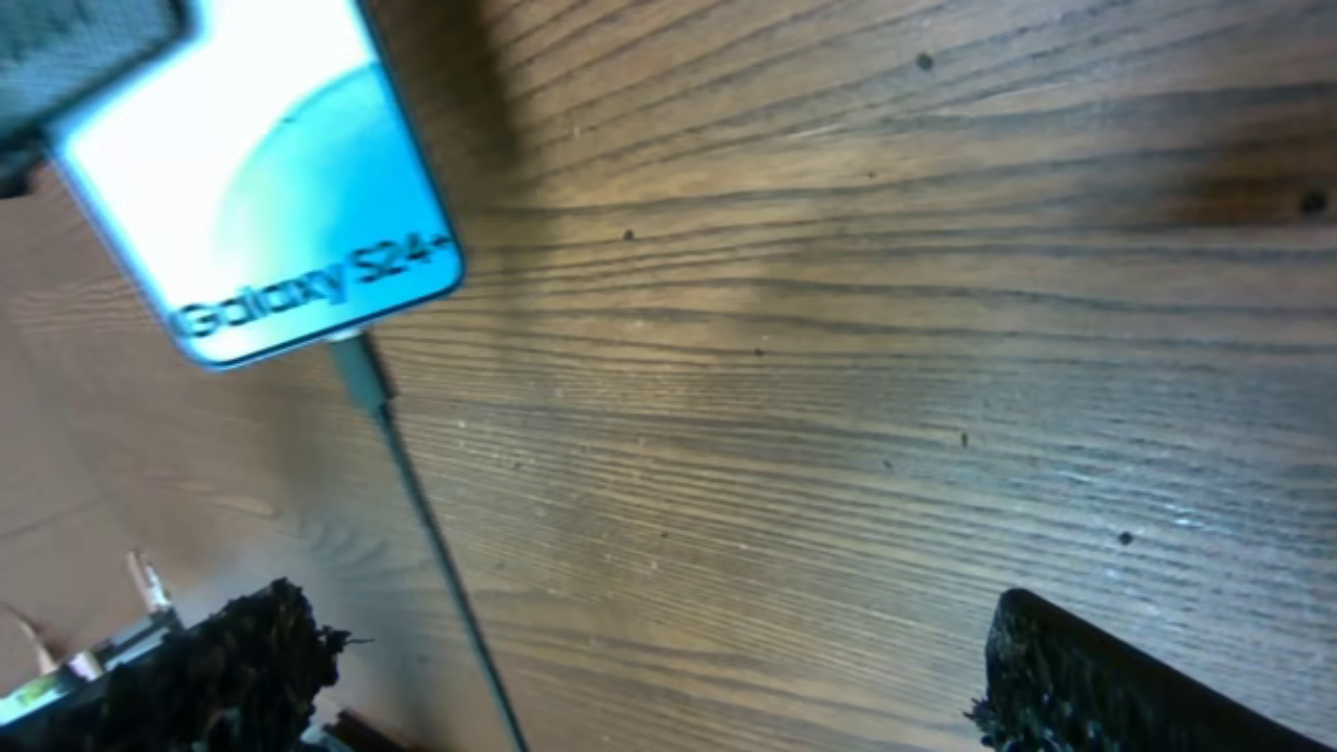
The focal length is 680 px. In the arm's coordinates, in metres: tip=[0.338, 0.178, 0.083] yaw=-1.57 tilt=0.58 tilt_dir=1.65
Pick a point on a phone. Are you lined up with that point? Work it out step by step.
Phone: at (239, 159)
Where the gripper would land: (873, 372)
Gap right in the image ~ -0.128 m
Gap up in the image ~ 0.047 m
Image right, in the arm's axes = (cos(yaw), sin(yaw)) = (cos(-1.57), sin(-1.57)) = (0.001, -1.000)
Image up, in the arm's axes = (-sin(yaw), cos(yaw)) = (1.000, 0.001)
Move = gap right * image right + gap up * image up = -0.128 * (0.001, -1.000) + 0.047 * (1.000, 0.001) = (0.047, 0.128) m
New position = tip + move = (0.338, 0.178) + (0.047, 0.128) = (0.385, 0.306) m
Distance to move = sqrt(0.047**2 + 0.128**2) = 0.136 m
Lined up (within 0.02 m)? 0.136 >= 0.02, so no
